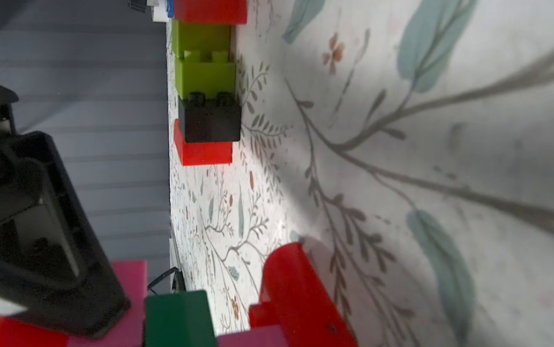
The distance between the lens and the dark green brick seen at x=179, y=344 is 4 inches.
Measured from the camera, the closer of the spot at x=37, y=333 and the spot at x=252, y=170 is the spot at x=37, y=333.
Compared with the spot at x=25, y=290, the spot at x=137, y=94 is farther from the lens by 22 inches.
From where the picture was taken, the spot at x=339, y=255 is about 4 inches away.
